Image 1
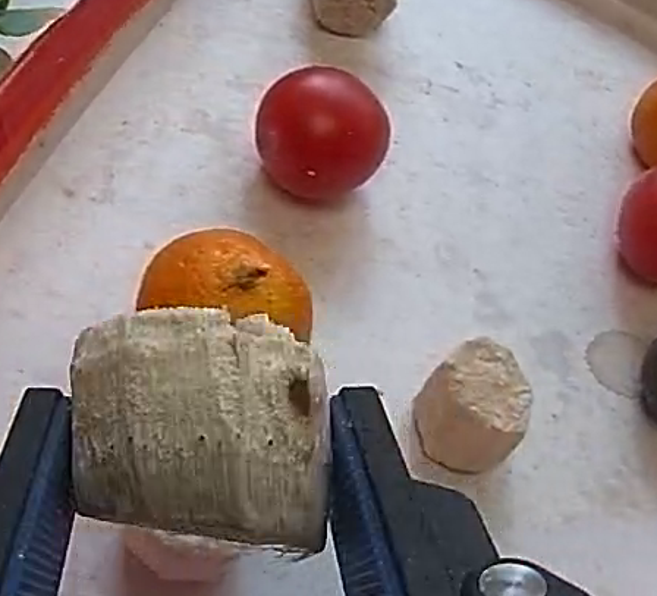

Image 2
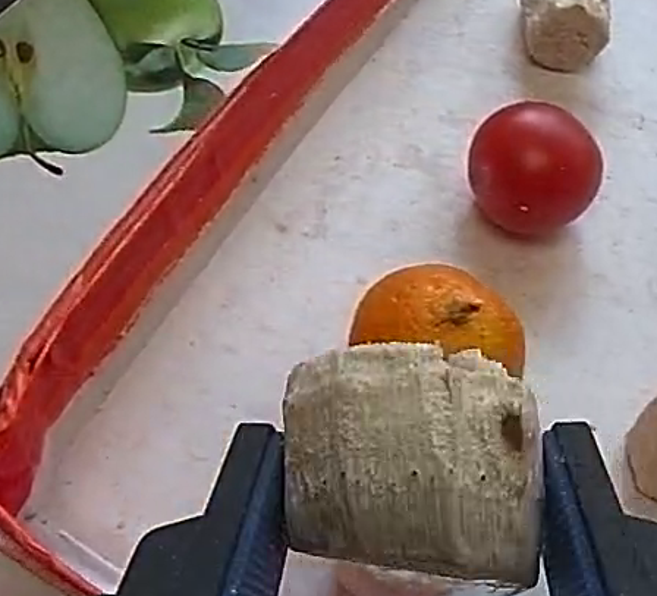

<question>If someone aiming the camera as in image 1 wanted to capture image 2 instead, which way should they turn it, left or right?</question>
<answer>Left.</answer>
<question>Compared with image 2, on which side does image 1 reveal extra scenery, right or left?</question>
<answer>Right.</answer>
